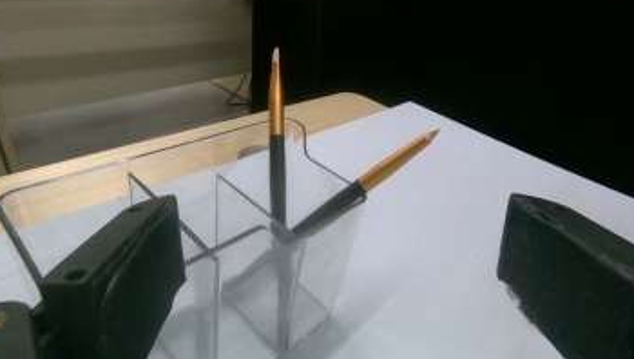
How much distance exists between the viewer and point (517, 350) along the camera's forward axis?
0.740 ft

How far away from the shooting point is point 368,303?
0.236m

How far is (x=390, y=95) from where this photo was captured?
4.185 ft

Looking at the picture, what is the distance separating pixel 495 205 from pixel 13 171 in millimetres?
1414

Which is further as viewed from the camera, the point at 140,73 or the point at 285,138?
the point at 140,73

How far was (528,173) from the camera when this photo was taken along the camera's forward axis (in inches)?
16.41

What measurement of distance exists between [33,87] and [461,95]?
4.120 feet

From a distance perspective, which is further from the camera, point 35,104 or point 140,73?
point 140,73

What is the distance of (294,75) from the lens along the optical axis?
1.392 metres

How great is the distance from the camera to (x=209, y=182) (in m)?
0.181

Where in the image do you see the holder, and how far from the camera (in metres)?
(245,272), 0.134 metres

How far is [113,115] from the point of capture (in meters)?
1.706

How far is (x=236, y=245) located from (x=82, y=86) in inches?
54.93

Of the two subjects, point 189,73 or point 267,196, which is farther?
point 189,73

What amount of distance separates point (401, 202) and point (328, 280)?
15.9 centimetres

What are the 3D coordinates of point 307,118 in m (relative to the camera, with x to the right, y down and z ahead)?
(-0.013, -0.076, 0.496)

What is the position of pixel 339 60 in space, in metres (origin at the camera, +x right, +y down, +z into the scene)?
(0.076, -0.408, 1.367)

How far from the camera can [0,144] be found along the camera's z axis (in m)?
1.149
